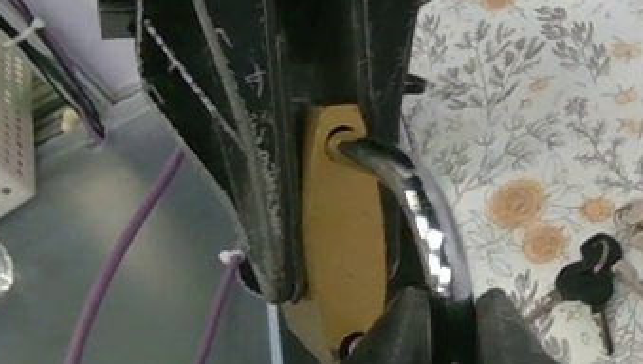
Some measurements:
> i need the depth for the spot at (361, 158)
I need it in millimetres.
About 181 millimetres.
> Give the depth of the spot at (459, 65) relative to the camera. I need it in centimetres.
It's roughly 64.0 centimetres from the lens.
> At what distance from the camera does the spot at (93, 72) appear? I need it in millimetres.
It's roughly 843 millimetres from the lens.
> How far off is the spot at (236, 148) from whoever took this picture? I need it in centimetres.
The spot at (236, 148) sits about 20.6 centimetres away.
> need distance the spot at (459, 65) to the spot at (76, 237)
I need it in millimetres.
Approximately 363 millimetres.
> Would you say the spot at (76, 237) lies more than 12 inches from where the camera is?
yes
